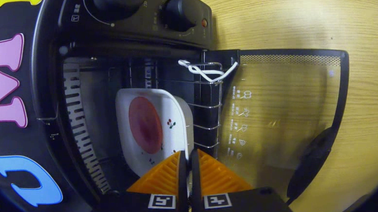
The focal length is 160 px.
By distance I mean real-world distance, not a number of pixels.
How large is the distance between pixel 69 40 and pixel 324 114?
23.6cm

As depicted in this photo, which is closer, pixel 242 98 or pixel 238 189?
pixel 238 189

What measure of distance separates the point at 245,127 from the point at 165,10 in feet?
0.58

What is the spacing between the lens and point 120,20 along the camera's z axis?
0.09 m

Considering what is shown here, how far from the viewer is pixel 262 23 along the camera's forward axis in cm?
14.9

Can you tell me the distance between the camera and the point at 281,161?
172 millimetres

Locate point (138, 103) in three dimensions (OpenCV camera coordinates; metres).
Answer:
(-0.064, -0.002, 0.199)

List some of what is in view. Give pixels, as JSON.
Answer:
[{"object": "glass door", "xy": [288, 111]}, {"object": "dark handle", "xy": [310, 162]}, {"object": "toaster oven", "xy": [128, 67]}, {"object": "wire rack", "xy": [208, 111]}, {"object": "plate", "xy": [175, 109]}]

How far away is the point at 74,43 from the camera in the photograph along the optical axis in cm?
7.0

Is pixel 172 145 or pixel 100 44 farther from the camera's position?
pixel 172 145

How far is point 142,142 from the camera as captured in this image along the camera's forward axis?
0.705 feet

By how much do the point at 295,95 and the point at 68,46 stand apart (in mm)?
207

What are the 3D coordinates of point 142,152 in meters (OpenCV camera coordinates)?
(-0.068, 0.081, 0.221)

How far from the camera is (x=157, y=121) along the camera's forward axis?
183 millimetres

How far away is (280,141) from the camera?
0.17m

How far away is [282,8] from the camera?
125 mm

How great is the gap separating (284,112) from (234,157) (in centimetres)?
10.4

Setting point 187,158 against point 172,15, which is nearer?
point 172,15
